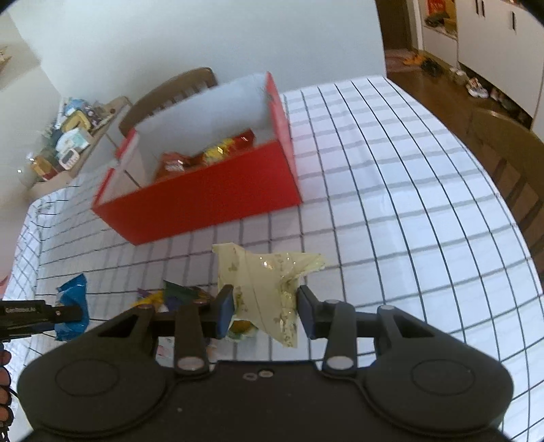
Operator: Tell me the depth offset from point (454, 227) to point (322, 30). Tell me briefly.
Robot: Something like 0.612 meters.
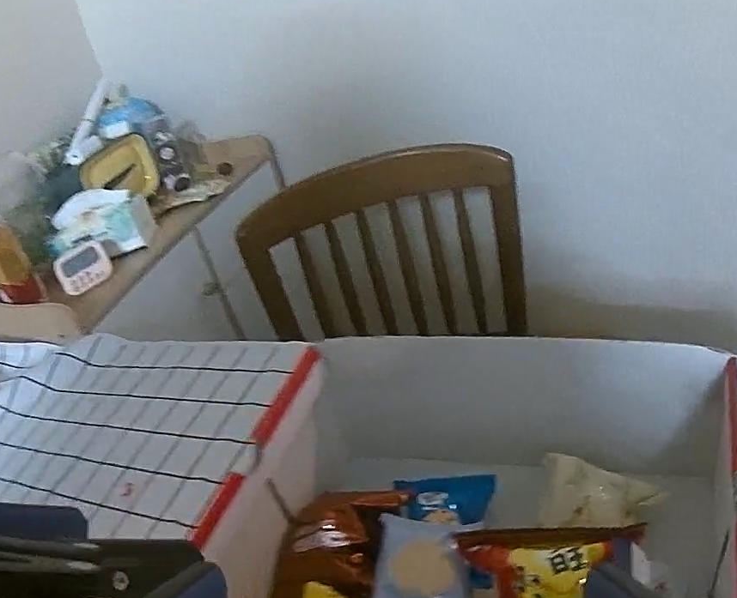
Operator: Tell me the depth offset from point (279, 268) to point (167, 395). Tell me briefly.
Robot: Something like -0.432 meters.
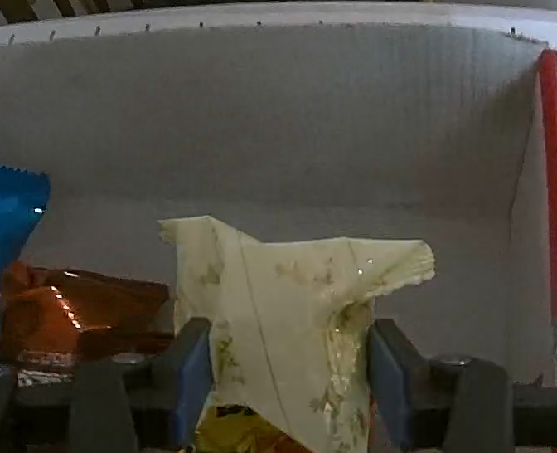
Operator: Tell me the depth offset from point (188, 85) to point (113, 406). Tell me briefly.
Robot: Something like -0.155 meters.
